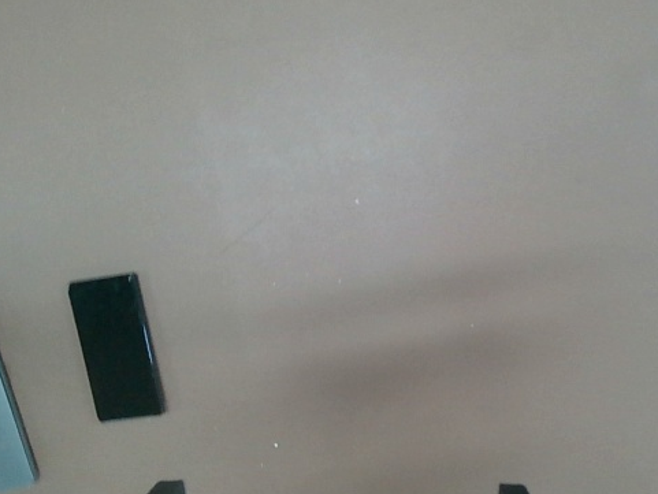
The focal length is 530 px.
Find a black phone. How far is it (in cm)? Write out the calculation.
Pixel: (107, 304)
Edges: (101, 278), (132, 416)
Size in the image = √((132 - 101)² + (416 - 278)²) = 141 px
Real size ≈ 15.3 cm
Depth = focal length × real size / size in the image = 530 × 15.3 / 141 = 57.5 cm
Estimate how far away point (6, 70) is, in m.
0.518
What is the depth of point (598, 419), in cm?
59.9
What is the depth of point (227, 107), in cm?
53.1
